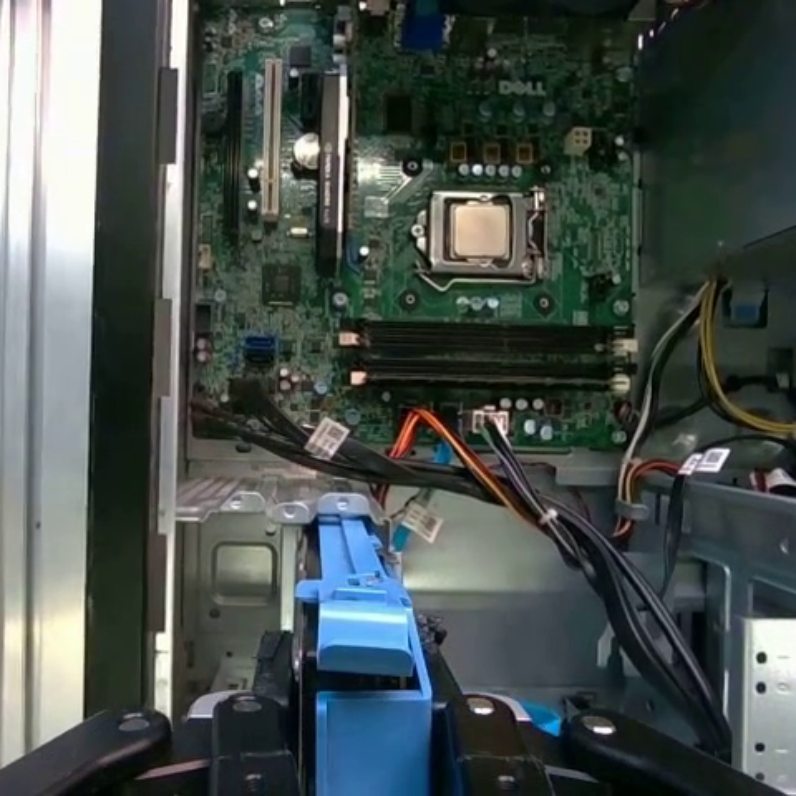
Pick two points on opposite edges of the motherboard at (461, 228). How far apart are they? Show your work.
Physical span ≈ 24.6 cm
Edge pixels: (196, 221), (633, 233)
Span in pixels = √((633 − 196)² + (233 − 221)²) = 437 px
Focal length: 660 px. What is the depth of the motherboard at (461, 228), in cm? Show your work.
Depth = focal length × physical span ÷ span in pixels = 660 × 24.6 ÷ 437 = 37.2 cm
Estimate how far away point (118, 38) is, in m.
0.207
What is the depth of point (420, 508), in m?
0.326
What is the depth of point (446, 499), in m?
0.381
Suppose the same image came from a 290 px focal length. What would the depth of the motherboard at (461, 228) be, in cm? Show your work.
Depth = focal length × physical span ÷ span in pixels = 290 × 24.6 ÷ 437 = 16.3 cm
